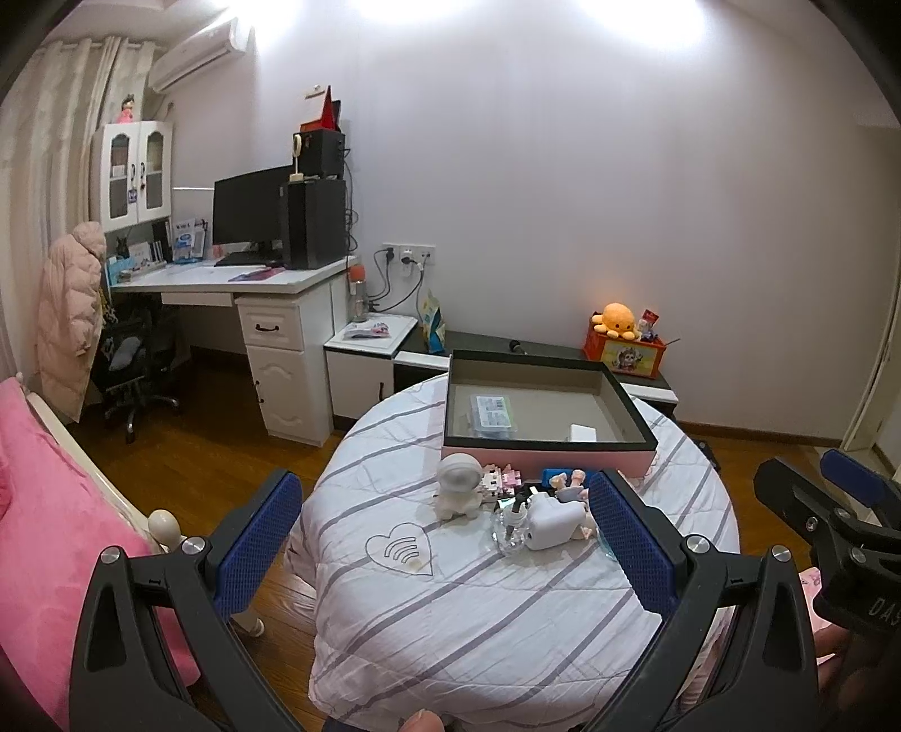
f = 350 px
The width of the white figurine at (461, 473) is 0.039 m.
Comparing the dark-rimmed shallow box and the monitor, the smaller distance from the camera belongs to the dark-rimmed shallow box.
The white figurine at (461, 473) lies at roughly 0.339 m from the camera.
